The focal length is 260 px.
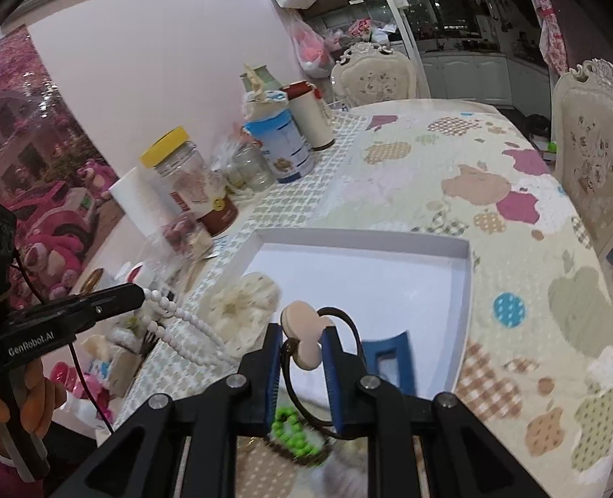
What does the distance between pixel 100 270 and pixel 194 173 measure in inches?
10.95

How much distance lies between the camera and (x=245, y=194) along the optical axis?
2.105 ft

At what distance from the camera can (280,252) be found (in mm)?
415

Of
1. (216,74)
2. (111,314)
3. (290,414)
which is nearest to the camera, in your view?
(111,314)

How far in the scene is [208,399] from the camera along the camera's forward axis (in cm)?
6.4

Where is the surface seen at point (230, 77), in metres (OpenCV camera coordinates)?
(-0.265, -0.625, 0.740)

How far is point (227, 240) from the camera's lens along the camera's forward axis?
0.52m

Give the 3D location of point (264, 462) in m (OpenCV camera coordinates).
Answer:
(-0.042, 0.218, 0.191)

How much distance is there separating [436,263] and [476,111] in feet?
1.98

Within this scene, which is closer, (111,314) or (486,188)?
(111,314)

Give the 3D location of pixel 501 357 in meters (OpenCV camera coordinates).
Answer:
(0.192, 0.101, 0.177)

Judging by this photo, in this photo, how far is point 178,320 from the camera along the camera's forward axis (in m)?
0.40

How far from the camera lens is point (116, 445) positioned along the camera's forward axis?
0.123ft

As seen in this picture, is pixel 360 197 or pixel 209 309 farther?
pixel 360 197

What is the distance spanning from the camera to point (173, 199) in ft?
1.74

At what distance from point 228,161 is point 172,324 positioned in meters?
0.43

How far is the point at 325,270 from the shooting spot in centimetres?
34.7

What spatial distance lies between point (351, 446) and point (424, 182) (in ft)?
1.33

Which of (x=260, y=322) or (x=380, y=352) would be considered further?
(x=260, y=322)

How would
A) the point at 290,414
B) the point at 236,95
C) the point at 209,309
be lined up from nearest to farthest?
the point at 290,414 → the point at 209,309 → the point at 236,95

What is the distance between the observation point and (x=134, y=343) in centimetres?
37.2

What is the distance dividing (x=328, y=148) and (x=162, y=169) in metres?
0.42

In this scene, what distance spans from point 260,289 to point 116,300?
20.4cm
